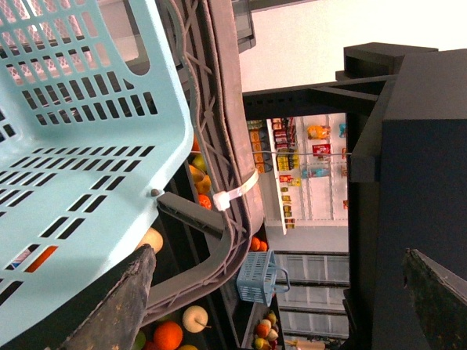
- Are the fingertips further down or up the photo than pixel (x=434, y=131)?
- Down.
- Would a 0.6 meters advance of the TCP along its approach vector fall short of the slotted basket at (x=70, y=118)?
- No.
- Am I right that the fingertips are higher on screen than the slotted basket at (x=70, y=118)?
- No.
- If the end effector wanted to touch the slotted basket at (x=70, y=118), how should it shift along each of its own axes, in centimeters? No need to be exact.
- 21 centimeters left, 3 centimeters down and 26 centimeters forward.
